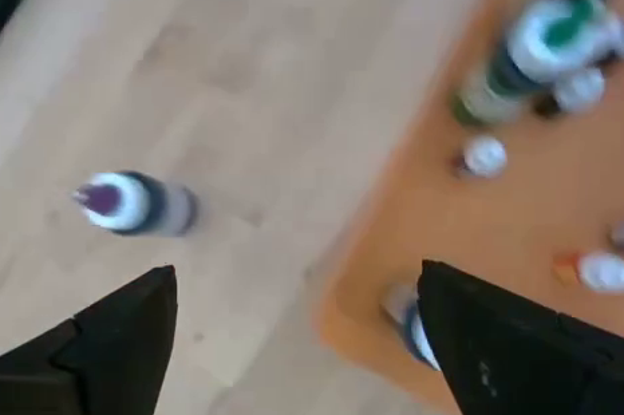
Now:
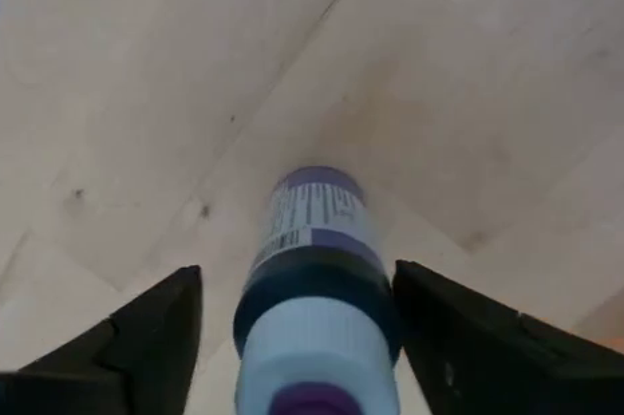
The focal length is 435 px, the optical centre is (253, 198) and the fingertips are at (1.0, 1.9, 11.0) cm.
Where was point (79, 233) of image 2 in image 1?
[50, 238]
